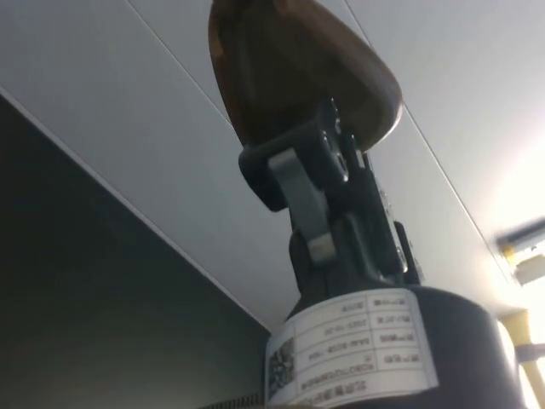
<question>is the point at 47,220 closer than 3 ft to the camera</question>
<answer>No.</answer>
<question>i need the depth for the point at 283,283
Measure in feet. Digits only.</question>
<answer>5.7</answer>
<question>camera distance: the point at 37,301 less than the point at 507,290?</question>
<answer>Yes.</answer>
